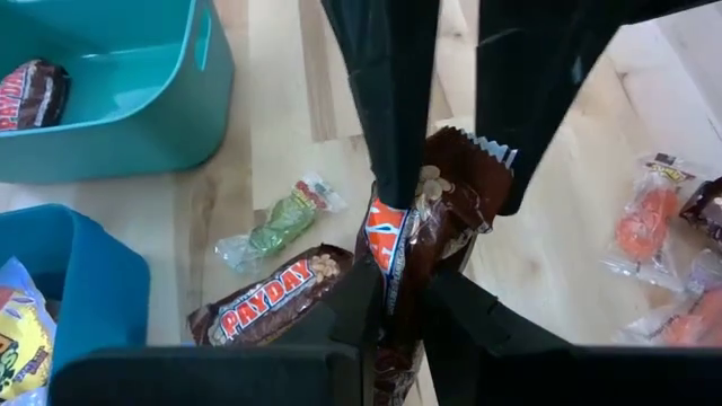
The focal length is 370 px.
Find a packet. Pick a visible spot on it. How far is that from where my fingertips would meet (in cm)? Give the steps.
Where the fingertips would meet: pixel (398, 270), depth ≈ 11.0 cm
Packet: pixel (311, 199), depth ≈ 23.3 cm
Ahead = object depth − fingertip depth = 23.3 − 11.0 = 12.3 cm
Right of the fingertips ≈ -4.3 cm
Down from the fingertips ≈ -2.4 cm
Distance = √(ahead² + right² + down²) = √(12.3² + (-4.3)² + (-2.4)²) = 13.2 cm
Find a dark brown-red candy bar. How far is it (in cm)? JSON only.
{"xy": [249, 317], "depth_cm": 19.2}
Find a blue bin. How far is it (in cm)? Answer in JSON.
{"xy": [141, 50], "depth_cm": 29.9}
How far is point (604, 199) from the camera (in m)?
0.222
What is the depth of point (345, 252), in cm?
21.2
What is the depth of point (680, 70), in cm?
25.0
